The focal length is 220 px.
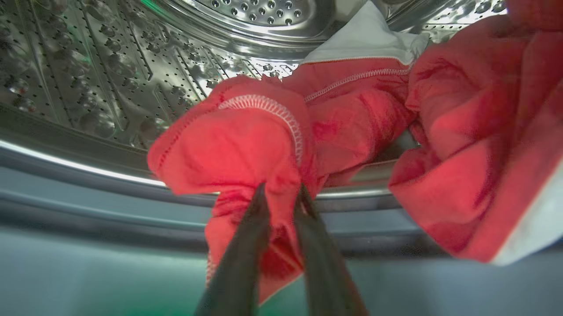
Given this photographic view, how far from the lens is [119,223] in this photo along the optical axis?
0.119 metres

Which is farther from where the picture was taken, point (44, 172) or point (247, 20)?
point (247, 20)

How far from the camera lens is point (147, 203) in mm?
127

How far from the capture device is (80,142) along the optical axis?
0.131 m

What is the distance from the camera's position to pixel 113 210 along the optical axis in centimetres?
12.0

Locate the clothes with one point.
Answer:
(233, 140)

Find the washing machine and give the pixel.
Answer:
(88, 65)

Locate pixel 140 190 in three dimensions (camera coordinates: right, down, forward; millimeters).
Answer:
(-89, 13, 131)

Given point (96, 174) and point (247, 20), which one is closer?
point (96, 174)

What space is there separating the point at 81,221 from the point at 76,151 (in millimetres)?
46

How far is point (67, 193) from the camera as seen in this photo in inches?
4.48

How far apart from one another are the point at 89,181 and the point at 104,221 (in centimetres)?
2.7

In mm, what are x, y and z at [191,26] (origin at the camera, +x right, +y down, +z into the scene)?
(-141, -224, 322)

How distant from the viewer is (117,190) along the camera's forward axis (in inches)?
5.10

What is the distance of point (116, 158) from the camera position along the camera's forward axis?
0.135 meters

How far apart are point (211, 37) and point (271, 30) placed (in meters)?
0.094

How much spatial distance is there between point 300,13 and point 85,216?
0.351 meters

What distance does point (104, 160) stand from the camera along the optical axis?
13.1 cm
